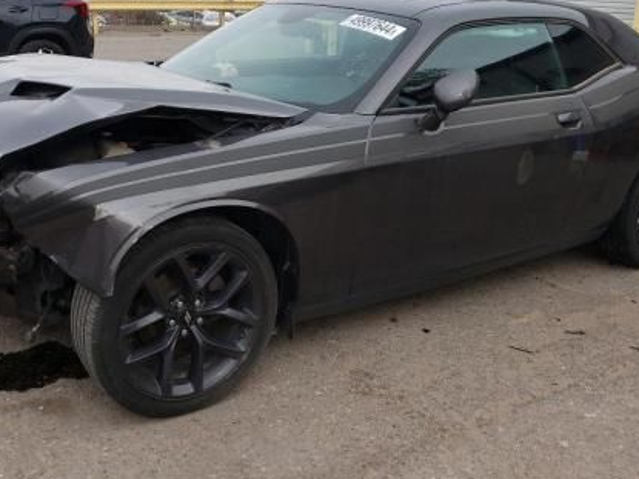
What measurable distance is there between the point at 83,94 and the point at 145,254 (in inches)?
26.6

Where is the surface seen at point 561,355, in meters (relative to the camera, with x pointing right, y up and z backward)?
(1.09, -0.52, -3.81)

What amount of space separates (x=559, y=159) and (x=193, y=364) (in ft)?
6.94

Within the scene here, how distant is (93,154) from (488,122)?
5.98ft

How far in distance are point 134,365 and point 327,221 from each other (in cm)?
94

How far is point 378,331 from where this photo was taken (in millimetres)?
3926

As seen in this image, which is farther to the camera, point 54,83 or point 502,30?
point 502,30

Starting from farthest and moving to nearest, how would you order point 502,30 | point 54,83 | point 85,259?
point 502,30
point 54,83
point 85,259

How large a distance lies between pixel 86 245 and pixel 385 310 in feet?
6.02

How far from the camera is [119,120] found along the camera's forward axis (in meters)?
2.99

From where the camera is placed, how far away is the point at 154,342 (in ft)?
10.1

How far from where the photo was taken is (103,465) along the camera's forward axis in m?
2.82

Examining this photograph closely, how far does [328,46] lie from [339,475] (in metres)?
2.00

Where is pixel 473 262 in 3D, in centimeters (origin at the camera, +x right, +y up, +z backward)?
(73, -11, -398)

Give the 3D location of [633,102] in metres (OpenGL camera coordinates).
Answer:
(1.69, 0.74, -4.47)

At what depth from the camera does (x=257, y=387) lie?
11.1 feet

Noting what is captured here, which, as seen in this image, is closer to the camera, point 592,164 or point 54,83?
point 54,83

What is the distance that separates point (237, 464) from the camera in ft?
9.42

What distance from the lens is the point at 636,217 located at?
4.75 m

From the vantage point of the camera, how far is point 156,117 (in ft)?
10.2

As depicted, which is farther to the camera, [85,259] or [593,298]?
[593,298]

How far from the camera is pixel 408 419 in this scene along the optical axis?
10.5 ft

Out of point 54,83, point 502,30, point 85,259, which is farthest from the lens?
point 502,30
